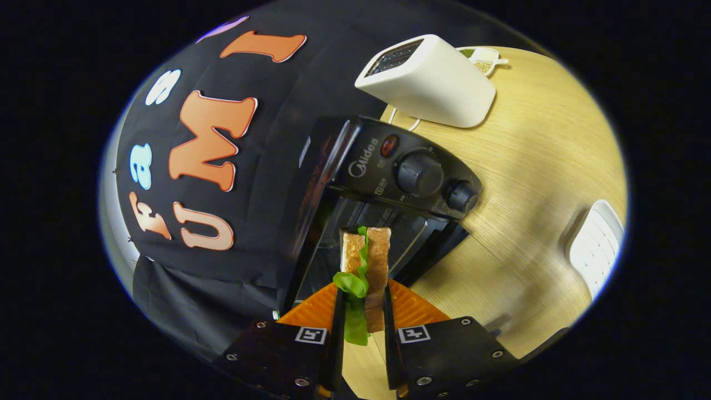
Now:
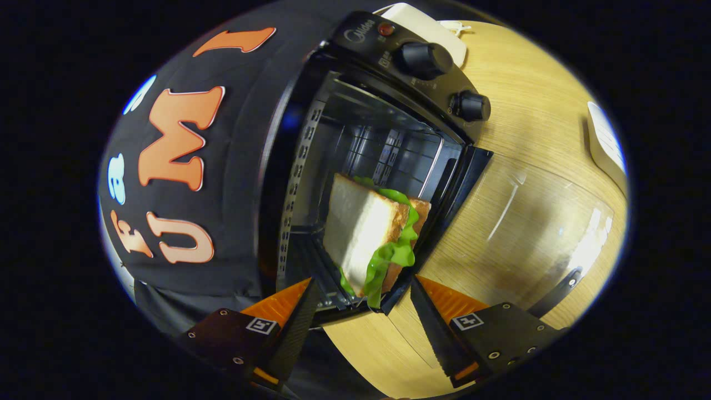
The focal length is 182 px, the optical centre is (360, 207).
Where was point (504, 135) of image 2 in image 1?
[492, 212]
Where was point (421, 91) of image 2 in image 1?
[409, 203]
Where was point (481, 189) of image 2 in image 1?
[456, 252]
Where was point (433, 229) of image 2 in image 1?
[411, 273]
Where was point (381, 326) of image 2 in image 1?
hidden
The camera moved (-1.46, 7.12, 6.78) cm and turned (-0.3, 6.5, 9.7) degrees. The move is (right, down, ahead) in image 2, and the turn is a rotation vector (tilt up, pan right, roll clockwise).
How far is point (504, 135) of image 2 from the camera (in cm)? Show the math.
In image 1: (492, 212)
Lens distortion: too large to triangulate
Depth ≈ 13.6 cm
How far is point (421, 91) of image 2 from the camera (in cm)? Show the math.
In image 1: (409, 203)
Lens distortion: too large to triangulate
Depth ≈ 8.2 cm
